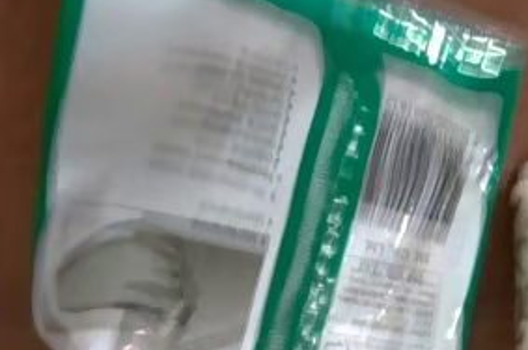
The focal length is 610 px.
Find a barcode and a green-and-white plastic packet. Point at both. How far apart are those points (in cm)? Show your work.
Barcode: pixel (413, 188), depth ≈ 18.2 cm
Green-and-white plastic packet: pixel (280, 118), depth ≈ 16.1 cm
Gap in the image plane ≈ 4.2 cm
Depth gap = 18.2 − 16.1 = 2.1 cm
Total distance = √(gap in the image plane² + depth gap²) = √(4.2² + 2.1²) = 4.7 cm
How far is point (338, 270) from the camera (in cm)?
16.7
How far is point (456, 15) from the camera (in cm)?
20.7
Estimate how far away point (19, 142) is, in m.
0.15
